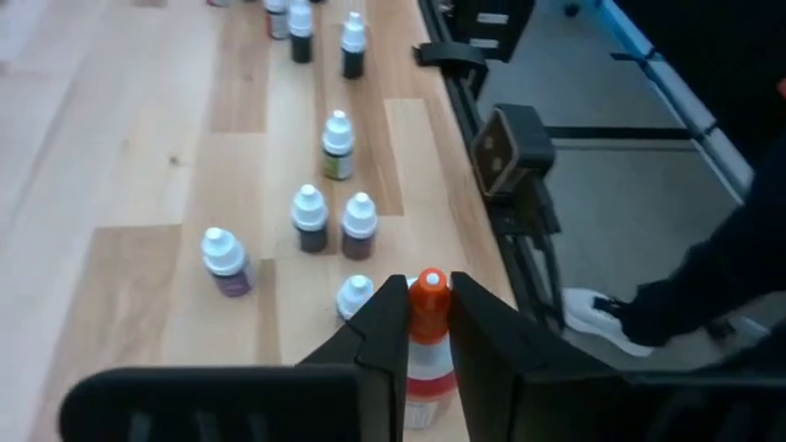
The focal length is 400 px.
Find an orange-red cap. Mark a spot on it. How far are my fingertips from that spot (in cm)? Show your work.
Where the fingertips would meet: at (432, 294), depth ≈ 11.0 cm
Orange-red cap: at (430, 292), depth ≈ 9.7 cm
Forward = object depth − fingertip depth = 9.7 − 11.0 = -1.3 cm
Right of the fingertips ≈ -0.2 cm
Down from the fingertips ≈ -0.2 cm
Distance = √(forward² + right² + down²) = √((-1.3)² + (-0.2)² + (-0.2)²) = 1.3 cm
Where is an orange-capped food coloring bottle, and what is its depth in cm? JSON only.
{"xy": [430, 364], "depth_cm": 10.8}
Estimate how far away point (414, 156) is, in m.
0.282
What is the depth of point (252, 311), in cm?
20.6
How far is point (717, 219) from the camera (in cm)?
149.9
